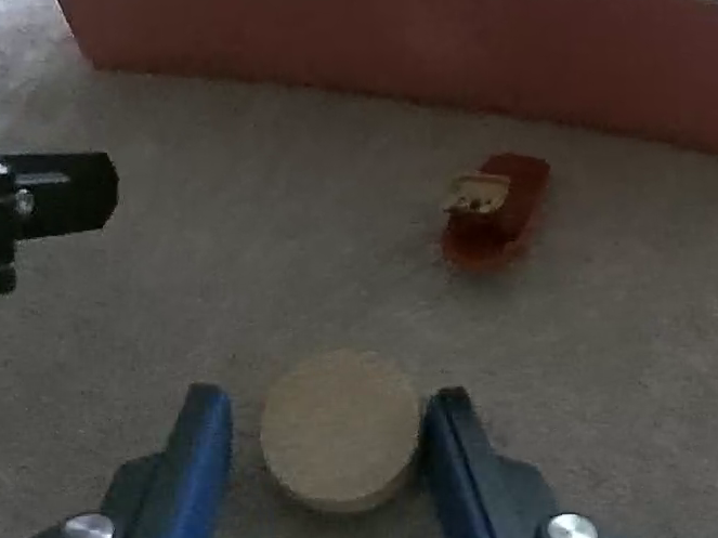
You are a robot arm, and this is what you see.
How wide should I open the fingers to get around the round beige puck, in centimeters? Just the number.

2.9

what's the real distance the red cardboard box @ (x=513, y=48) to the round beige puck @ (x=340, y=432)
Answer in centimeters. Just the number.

9.9

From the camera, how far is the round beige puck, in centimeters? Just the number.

11.4

